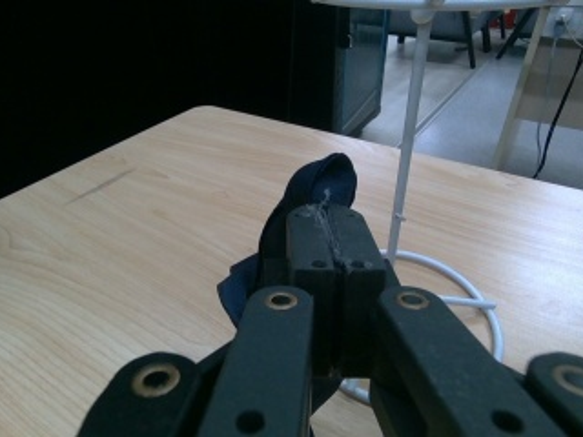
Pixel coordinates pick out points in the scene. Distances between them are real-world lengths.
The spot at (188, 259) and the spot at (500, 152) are 1417 mm apart.
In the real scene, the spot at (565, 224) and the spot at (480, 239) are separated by 87 mm, point to point.
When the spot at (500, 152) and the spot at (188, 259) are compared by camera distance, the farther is the spot at (500, 152).
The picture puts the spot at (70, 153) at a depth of 1061 mm.
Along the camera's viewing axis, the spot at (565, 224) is 357 mm out.
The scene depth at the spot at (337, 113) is 1596 mm.
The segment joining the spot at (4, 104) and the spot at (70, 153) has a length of 202 mm.
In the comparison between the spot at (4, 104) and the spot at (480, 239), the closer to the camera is the spot at (480, 239).
